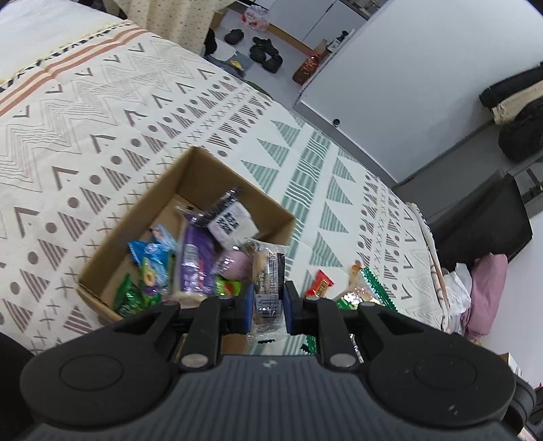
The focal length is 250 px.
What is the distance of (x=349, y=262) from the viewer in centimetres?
45.3

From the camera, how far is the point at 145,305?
219 millimetres

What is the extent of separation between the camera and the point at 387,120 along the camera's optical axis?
135.1 cm

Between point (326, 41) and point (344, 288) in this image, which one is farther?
point (326, 41)

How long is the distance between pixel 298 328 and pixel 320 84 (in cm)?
158.5

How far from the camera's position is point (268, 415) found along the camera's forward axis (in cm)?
4.2

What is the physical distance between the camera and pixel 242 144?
45.6cm

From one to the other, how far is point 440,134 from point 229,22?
77.45 inches

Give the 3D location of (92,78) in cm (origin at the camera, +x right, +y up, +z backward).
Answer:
(-35.0, 29.3, -34.2)

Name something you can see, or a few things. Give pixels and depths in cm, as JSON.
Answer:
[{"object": "cardboard box", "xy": [190, 190], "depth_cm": 32.0}, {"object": "dark label", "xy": [270, 271], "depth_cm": 14.4}]

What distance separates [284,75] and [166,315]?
1.946 metres

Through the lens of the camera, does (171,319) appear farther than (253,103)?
No

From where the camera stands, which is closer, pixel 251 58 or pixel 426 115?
pixel 426 115

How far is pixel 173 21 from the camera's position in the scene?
56.6 cm

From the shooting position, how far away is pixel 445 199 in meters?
1.174

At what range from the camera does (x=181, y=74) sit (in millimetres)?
469

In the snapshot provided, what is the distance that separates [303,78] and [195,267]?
1.809 m

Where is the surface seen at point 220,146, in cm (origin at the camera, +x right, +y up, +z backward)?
(-8.6, 14.1, -42.8)
